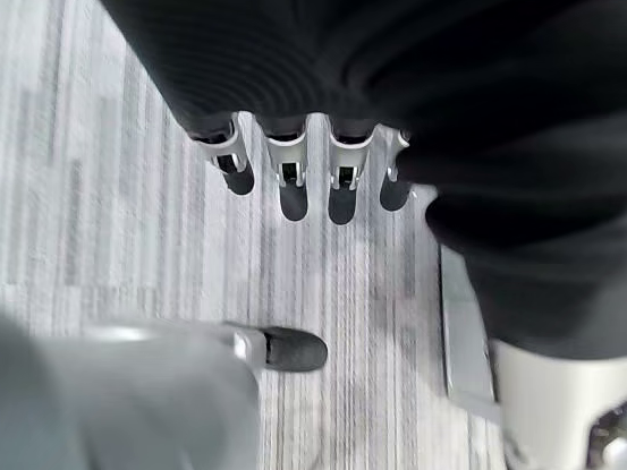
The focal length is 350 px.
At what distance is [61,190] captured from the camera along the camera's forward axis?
1.648ft

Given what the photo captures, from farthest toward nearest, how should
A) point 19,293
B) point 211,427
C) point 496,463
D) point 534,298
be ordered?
point 496,463 → point 19,293 → point 211,427 → point 534,298

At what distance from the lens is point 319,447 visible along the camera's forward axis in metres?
0.514

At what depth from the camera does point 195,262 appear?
0.517 m

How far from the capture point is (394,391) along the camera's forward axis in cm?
54.8

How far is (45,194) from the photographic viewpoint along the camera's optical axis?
49.8 centimetres

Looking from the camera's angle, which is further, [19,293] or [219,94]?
[19,293]

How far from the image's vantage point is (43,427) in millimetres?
102

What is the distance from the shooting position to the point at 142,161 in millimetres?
524

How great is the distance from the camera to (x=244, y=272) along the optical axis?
52.7 centimetres

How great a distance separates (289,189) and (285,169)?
0.040ft

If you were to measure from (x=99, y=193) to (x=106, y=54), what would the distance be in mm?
195

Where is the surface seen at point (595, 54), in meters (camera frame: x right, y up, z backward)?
(0.034, 0.022, -0.044)

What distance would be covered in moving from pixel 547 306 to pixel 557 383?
0.059 feet

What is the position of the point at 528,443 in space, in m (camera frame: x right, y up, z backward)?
(0.049, -0.048, -0.076)

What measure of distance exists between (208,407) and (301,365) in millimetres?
319

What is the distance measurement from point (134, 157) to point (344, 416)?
49.1cm

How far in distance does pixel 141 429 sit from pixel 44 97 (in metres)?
0.545

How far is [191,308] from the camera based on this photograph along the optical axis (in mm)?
506

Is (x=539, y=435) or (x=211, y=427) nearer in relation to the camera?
(x=539, y=435)

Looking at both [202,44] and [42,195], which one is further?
[42,195]

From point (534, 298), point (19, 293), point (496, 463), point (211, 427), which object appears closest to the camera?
point (534, 298)

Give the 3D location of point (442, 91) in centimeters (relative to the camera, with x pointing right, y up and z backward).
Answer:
(2.0, 2.2, -5.6)
